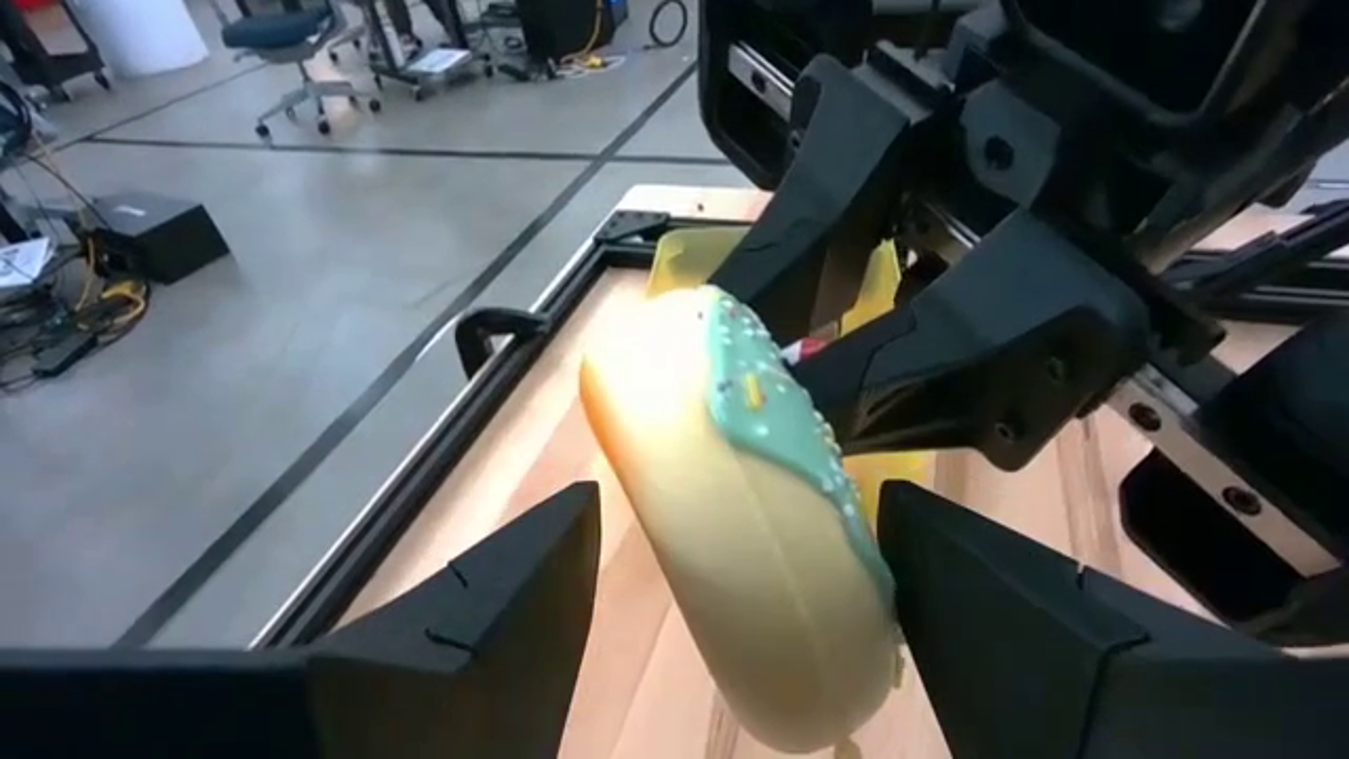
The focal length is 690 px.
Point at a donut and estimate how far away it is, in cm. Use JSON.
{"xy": [713, 435], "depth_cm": 8.1}
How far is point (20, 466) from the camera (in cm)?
189.4
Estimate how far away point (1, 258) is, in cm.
251.1
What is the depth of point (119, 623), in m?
1.464
